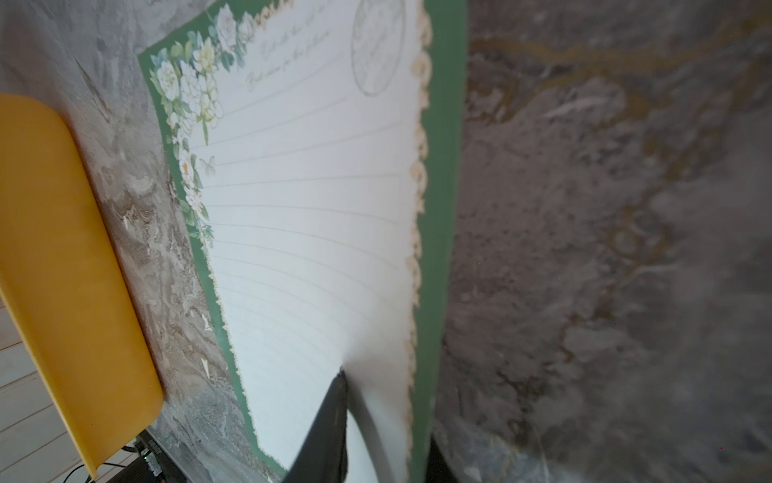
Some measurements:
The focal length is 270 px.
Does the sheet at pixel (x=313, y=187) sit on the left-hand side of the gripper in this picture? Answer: Yes.
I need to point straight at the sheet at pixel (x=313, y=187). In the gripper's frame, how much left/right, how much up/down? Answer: Left: 20 mm and up: 61 mm.
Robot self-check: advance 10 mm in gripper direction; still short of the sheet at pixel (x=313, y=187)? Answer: Yes.
